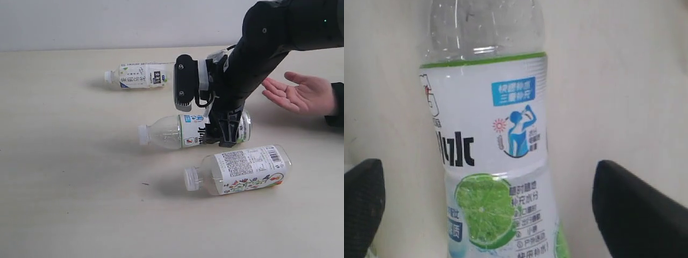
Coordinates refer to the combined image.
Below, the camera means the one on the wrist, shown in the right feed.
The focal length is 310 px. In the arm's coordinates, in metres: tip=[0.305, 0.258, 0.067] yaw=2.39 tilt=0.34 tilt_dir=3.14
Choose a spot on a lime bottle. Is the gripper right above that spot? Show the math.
Lime bottle: pixel (487, 134)
Spot straight below the gripper: (479, 165)
Offset right in the image ≈ 0.003 m
Offset up in the image ≈ 0.015 m
Image right, in the arm's axes = (cos(yaw), sin(yaw)) = (cos(2.39), sin(2.39)) = (-0.731, 0.683)
Image up, in the arm's axes = (-sin(yaw), cos(yaw)) = (-0.683, -0.731)
Move = offset right × image right + offset up × image up = 0.003 × (-0.731, 0.683) + 0.015 × (-0.683, -0.731) = (-0.012, -0.009) m
Goal = tip + move = (0.305, 0.258) + (-0.012, -0.009) = (0.293, 0.249) m
Length of the move = √((-0.012)² + (-0.009)²) = 0.015 m
Lined up (within 0.02 m)? 0.015 < 0.02, so yes
